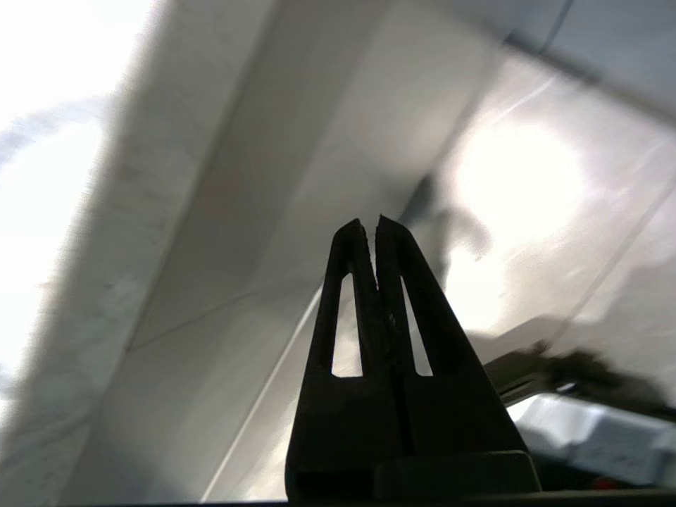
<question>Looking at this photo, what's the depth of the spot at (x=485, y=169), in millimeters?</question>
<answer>Roughly 912 mm.</answer>
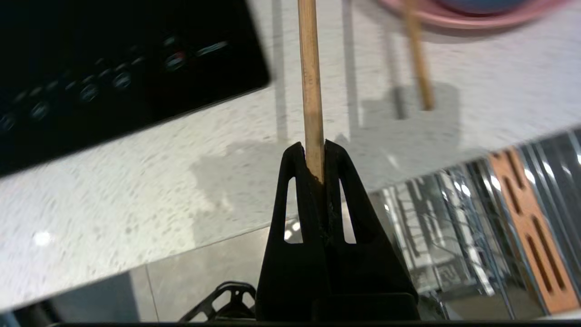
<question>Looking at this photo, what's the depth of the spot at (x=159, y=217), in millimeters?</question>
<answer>Roughly 229 mm.</answer>
